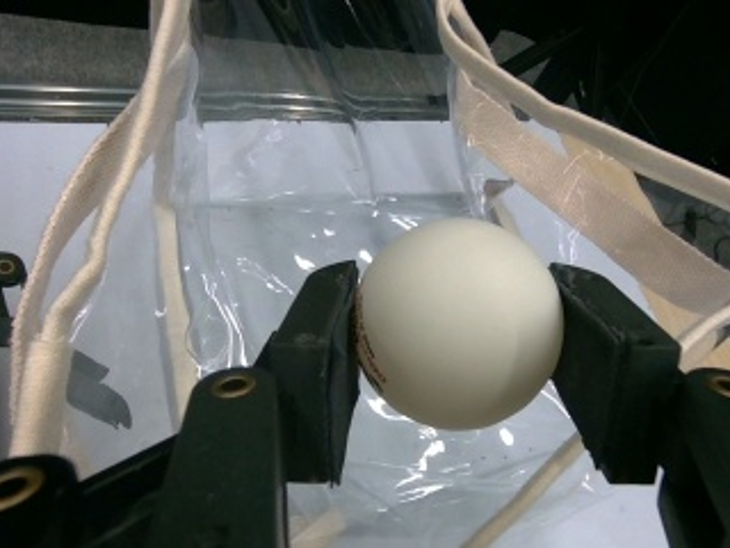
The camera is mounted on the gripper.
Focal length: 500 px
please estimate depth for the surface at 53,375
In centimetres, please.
10.6 centimetres
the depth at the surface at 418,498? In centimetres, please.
27.1 centimetres
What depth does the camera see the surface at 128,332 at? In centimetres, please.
28.2 centimetres
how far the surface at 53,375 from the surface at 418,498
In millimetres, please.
215 millimetres
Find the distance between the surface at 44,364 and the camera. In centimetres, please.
10.5 centimetres
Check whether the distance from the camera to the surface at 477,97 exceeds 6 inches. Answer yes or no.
Yes
